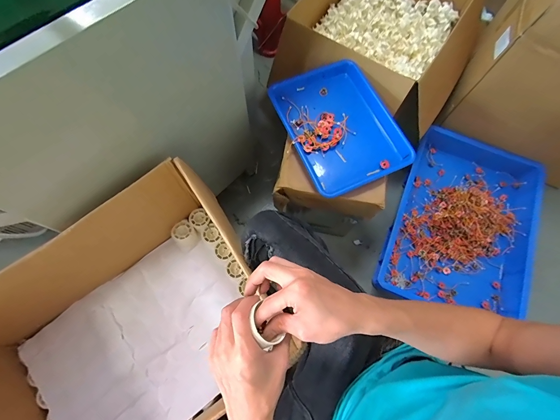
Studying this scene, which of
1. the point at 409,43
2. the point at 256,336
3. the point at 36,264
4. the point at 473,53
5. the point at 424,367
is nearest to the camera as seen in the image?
the point at 256,336

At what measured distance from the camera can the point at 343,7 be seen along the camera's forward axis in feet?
3.21

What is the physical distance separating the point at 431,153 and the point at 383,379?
882mm

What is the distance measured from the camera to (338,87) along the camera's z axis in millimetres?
738

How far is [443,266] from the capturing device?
36.13 inches

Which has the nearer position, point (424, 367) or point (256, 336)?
point (256, 336)

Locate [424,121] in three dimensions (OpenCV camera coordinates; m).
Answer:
(0.500, -0.305, 0.972)

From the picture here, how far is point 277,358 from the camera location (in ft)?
1.07

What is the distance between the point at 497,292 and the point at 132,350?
106.7cm

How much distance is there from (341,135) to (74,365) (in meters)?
0.83

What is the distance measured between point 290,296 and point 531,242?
102.7cm

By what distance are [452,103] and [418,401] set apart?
0.96 metres

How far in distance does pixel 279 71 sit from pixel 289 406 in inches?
34.30

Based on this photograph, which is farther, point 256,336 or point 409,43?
point 409,43

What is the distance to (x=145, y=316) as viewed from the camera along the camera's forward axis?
0.70 m

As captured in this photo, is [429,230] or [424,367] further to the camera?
[429,230]

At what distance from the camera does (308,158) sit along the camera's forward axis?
0.67 meters

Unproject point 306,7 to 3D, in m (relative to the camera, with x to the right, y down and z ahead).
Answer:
(0.086, -0.657, 0.914)

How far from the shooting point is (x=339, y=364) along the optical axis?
18.55 inches

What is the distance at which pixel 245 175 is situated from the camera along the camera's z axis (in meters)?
1.01

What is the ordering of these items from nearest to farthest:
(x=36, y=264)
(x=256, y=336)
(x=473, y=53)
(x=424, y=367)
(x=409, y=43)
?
(x=256, y=336)
(x=424, y=367)
(x=36, y=264)
(x=473, y=53)
(x=409, y=43)

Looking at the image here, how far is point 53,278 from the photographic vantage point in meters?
0.67

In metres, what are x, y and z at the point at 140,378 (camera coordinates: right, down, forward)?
(-0.322, 0.388, 0.651)
